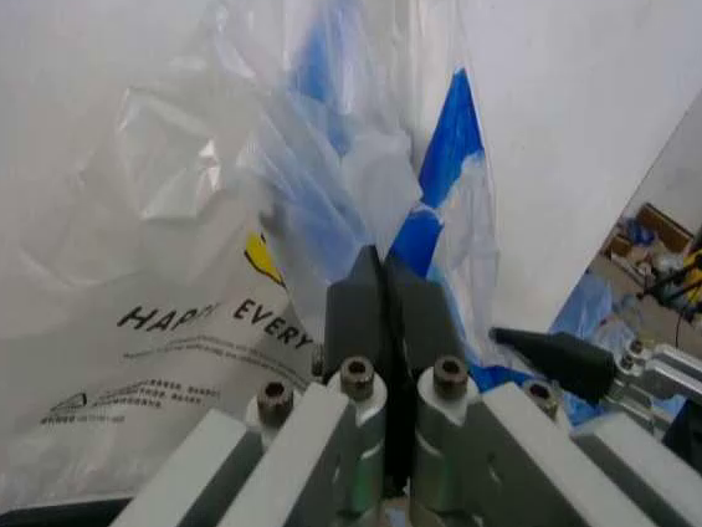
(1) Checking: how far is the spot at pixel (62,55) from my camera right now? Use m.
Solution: Around 0.243 m.
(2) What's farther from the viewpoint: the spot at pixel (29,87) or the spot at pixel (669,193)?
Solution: The spot at pixel (669,193).
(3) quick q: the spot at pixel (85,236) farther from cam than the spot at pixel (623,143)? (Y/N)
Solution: N.
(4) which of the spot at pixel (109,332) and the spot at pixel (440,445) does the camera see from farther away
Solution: The spot at pixel (109,332).
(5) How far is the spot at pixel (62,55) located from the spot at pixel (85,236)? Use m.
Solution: Around 0.098 m.
